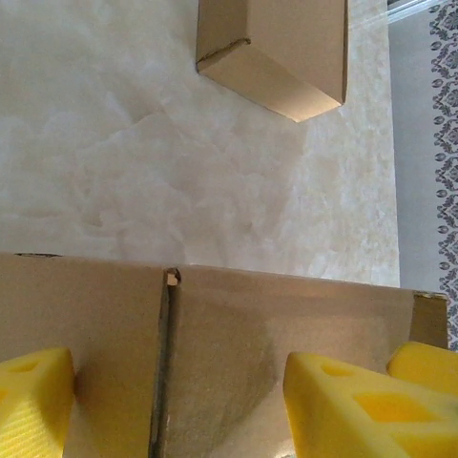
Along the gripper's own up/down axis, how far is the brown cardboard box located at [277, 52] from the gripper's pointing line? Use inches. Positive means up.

2.8

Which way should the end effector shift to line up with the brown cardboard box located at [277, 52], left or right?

right

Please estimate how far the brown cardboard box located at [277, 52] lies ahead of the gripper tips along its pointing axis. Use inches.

9.5

